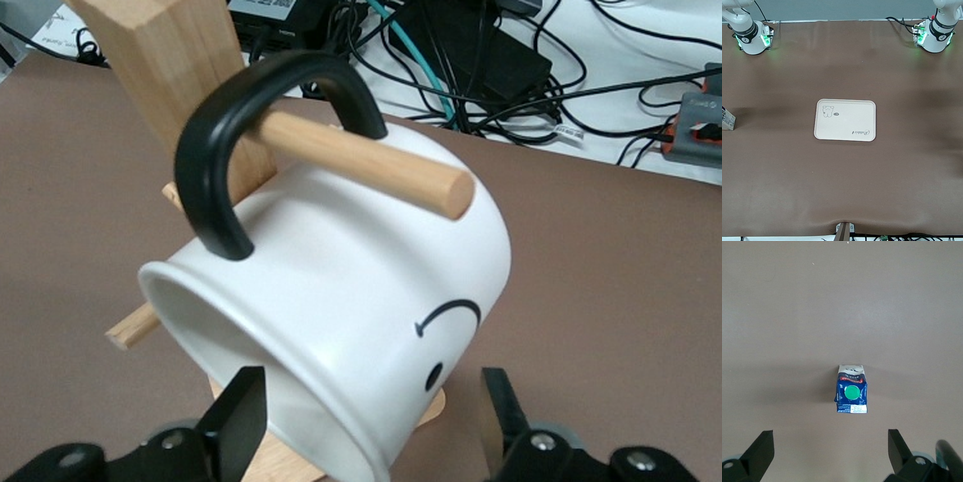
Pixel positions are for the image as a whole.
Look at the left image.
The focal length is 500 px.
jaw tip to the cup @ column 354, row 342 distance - 5.0 cm.
